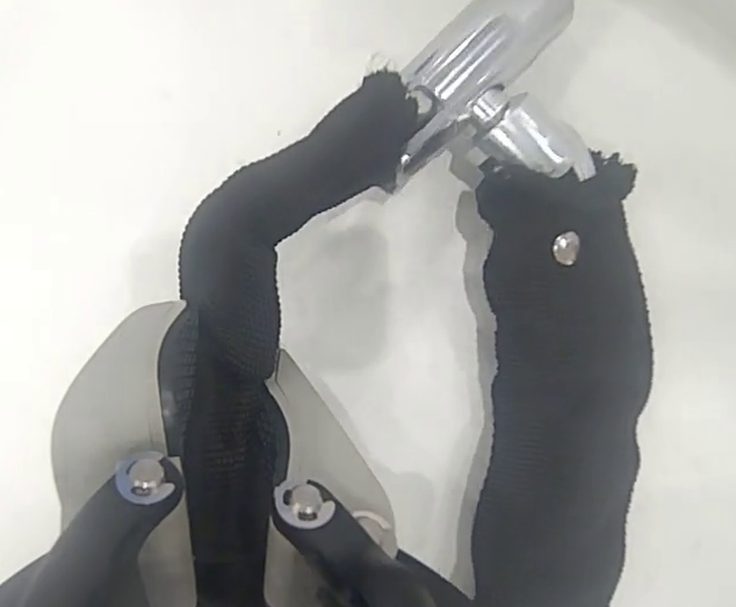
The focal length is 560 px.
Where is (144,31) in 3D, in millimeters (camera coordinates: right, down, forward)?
(-58, -73, 144)

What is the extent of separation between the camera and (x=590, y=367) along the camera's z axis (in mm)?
125

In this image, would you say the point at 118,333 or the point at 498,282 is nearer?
the point at 118,333

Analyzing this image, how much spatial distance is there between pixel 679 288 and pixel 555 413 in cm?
4.4

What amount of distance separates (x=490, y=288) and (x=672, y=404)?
0.175 ft

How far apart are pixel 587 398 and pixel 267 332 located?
68 millimetres

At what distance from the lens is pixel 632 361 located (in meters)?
0.126

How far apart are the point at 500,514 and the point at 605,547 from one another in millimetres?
22

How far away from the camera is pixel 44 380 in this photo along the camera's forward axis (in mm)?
148

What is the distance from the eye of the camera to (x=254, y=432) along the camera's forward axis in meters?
0.112

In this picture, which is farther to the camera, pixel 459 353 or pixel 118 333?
pixel 459 353

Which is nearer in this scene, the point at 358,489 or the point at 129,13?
the point at 358,489

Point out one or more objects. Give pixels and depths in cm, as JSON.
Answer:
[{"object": "black fabric sleeve", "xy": [562, 400], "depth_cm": 12.7}]

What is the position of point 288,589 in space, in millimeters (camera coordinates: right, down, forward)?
(-12, 48, 89)

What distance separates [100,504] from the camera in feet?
0.258

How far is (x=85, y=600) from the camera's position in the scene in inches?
2.55

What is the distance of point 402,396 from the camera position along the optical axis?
0.483 ft

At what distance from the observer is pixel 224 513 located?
109 millimetres
